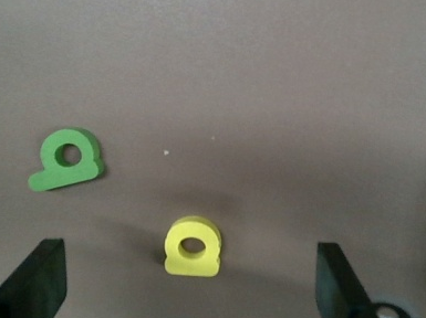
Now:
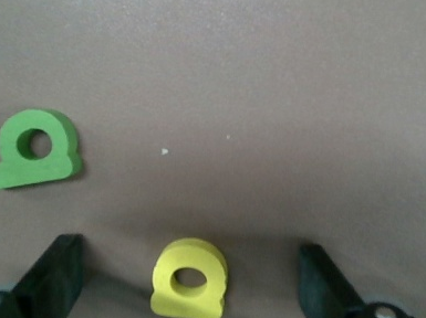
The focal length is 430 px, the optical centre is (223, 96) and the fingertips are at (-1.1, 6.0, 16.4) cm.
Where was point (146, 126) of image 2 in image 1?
[150, 134]
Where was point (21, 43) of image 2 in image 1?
[49, 76]
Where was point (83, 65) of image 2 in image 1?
[98, 89]
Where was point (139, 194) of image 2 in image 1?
[150, 186]
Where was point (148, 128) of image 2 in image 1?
[152, 136]
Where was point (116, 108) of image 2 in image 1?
[127, 122]
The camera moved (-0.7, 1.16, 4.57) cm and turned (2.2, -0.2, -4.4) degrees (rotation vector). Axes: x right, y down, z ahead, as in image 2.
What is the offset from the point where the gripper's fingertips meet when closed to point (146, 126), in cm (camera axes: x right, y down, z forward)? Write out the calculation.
Match in image 1: (150, 134)
Lens distortion: small
Corrected for the turn = (150, 134) rotated by (-2.2, 0.2, 4.4) degrees = (148, 145)
Parallax in y = 145 - 126 = 19 px
Pixels from centre = 145 - 96 = 49 px
Depth = (focal length * move down - pixels from centre * move ahead) / parallax = (430 * 1.16 - 49 * 4.57) / 19 = (498.8 - 223.93) / 19 = 274.87 / 19 = 14.5 cm
Right of the camera = (x - centre x) * depth / focal length = (146 - 223) * 14.5 / 430 = -2.6 cm
Down from the camera = (y - centre y) * depth / focal length = (126 - 96) * 14.5 / 430 = 1.0 cm
From the fingertips = (right, down, depth) - fingertips = (-2.6, 1.0, 14.5) - (-1.1, 6.0, 16.4) = (-1.5, -5.0, -1.9) cm
Would closing now pinch that exact spot? no
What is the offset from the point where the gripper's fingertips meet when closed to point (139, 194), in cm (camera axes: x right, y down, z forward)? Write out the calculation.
Match in image 1: (150, 186)
Lens distortion: small
Corrected for the turn = (150, 186) rotated by (-2.2, 0.2, 4.4) degrees = (144, 197)
Parallax in x = 144 - 139 = 5 px, too small to triangulate
Depth ≈ 14.7 cm
Right of the camera = (x - centre x) * depth / focal length = (139 - 223) * 14.7 / 430 = -2.9 cm
Down from the camera = (y - centre y) * depth / focal length = (194 - 96) * 14.7 / 430 = 3.4 cm
From the fingertips = (right, down, depth) - fingertips = (-2.9, 3.4, 14.7) - (-1.1, 6.0, 16.4) = (-1.8, -2.6, -1.7) cm
Would closing now pinch that exact spot? no
